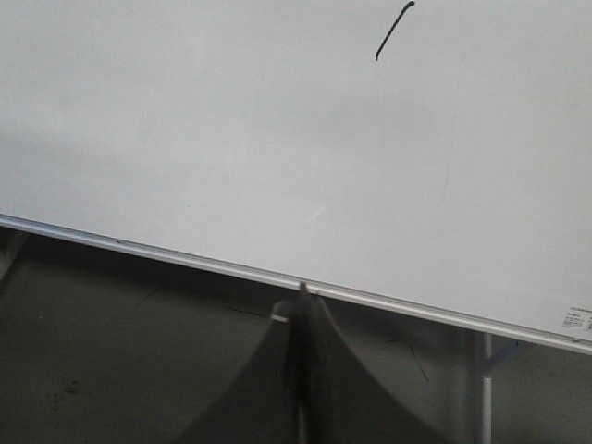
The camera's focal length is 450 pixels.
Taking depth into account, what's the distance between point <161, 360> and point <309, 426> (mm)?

1161 mm

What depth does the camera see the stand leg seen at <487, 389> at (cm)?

100.8 cm

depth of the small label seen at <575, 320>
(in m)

0.472 m

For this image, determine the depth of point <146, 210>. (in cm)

52.2 cm

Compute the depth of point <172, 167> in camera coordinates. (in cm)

49.1 cm

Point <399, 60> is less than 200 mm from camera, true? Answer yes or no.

no

